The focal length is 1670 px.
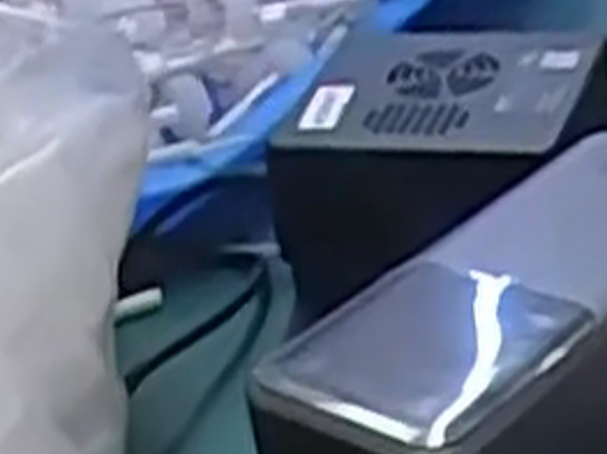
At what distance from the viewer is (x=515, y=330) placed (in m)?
0.333

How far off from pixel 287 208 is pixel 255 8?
5.60 inches

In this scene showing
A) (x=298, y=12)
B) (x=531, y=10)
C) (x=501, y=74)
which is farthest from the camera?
(x=531, y=10)

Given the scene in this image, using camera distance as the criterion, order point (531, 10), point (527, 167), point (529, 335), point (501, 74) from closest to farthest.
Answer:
point (529, 335) → point (527, 167) → point (501, 74) → point (531, 10)

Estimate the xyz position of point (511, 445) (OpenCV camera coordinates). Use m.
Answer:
(0.038, 0.041, 0.313)

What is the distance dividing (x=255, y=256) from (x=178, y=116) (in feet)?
0.235

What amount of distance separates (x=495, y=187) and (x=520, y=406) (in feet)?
0.293

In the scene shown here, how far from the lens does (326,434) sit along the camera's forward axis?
0.317m

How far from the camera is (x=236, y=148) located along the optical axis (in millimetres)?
478

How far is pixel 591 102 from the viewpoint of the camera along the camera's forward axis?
0.431 metres

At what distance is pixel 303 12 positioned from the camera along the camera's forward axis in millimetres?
569

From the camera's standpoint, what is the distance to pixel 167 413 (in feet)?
1.336

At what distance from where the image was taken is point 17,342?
0.325 metres

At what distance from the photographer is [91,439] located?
1.109 ft

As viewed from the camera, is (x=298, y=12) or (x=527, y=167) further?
(x=298, y=12)

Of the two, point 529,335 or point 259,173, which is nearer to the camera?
point 529,335

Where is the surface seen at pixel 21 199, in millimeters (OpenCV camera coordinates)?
(-58, -6, 340)

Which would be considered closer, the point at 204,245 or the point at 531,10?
the point at 204,245

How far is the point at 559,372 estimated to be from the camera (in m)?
0.323

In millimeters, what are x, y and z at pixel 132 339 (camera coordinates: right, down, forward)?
(-46, 31, 454)

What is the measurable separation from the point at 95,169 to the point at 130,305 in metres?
0.097

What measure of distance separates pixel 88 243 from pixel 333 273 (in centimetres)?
8.6
